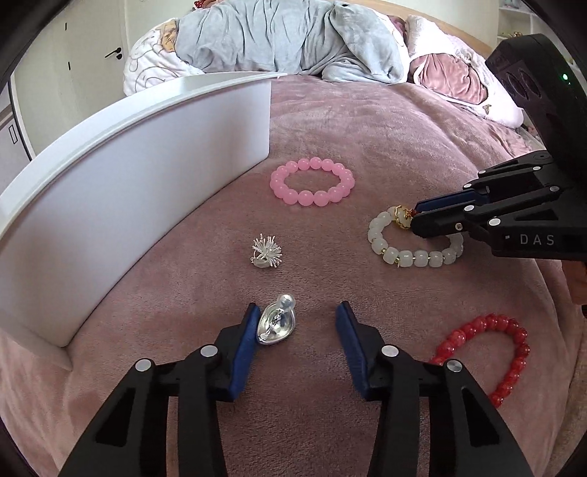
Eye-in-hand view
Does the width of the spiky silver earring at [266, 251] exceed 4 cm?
No
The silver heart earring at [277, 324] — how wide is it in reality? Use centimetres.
1.7 cm
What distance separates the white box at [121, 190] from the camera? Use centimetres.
10.1 cm
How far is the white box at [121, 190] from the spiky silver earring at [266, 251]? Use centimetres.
9.9 cm
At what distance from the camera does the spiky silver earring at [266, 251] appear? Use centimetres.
13.1 cm
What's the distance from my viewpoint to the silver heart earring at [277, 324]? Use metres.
0.104 m
